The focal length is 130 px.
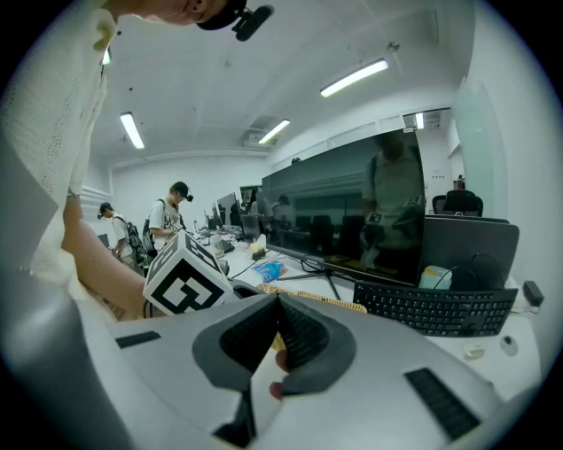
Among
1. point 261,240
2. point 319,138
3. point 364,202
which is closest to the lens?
point 364,202

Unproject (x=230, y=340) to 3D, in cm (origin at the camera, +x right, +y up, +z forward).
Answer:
(-2.6, -5.9, 5.3)

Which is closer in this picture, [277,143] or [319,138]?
[319,138]

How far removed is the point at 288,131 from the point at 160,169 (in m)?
3.824

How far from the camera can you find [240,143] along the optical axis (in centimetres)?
385.7

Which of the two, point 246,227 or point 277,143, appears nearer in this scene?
point 246,227

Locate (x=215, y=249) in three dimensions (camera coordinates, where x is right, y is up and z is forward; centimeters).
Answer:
(-51.8, -18.9, 96.7)

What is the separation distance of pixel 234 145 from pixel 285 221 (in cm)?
434.4

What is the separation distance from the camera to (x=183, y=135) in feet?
9.106

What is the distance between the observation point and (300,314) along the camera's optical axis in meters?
0.075

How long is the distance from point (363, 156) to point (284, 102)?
3558 millimetres

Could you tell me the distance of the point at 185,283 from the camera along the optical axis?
97 millimetres

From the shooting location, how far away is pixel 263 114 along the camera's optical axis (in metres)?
2.883

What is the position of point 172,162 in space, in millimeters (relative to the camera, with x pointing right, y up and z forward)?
(-3134, 1818, 3009)

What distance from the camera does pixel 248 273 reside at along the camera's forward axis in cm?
66.5

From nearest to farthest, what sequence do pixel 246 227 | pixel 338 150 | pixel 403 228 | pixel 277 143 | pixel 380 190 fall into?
pixel 403 228
pixel 380 190
pixel 338 150
pixel 246 227
pixel 277 143

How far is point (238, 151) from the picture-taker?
3766 millimetres

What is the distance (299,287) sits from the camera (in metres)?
0.484

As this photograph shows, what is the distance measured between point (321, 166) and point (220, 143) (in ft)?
14.325

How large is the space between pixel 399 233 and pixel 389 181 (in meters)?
0.119

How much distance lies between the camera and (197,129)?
9.006ft

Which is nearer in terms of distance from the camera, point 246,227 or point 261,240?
point 261,240

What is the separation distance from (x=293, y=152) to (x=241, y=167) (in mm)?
1794
